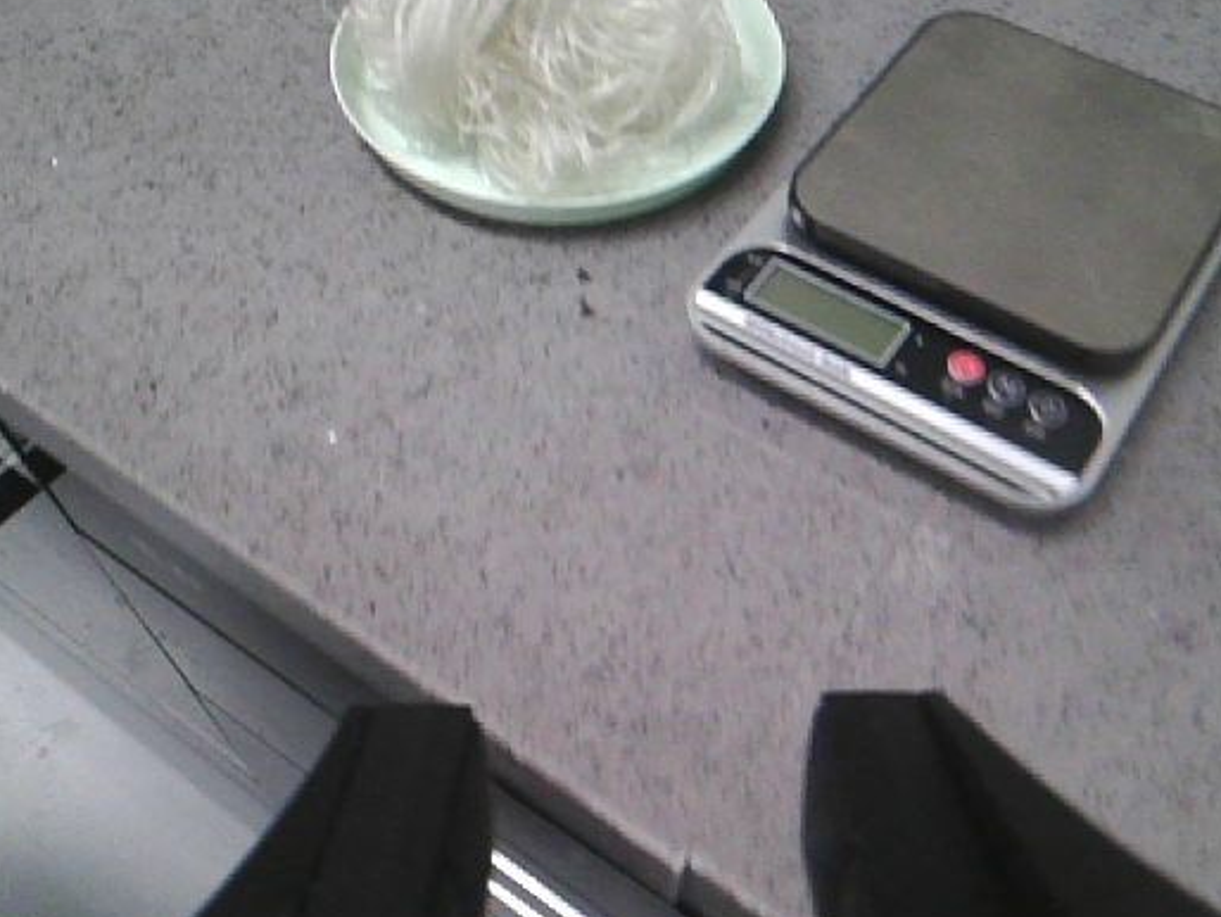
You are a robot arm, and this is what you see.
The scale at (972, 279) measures 0.139 m across.
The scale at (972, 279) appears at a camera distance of 0.393 m.
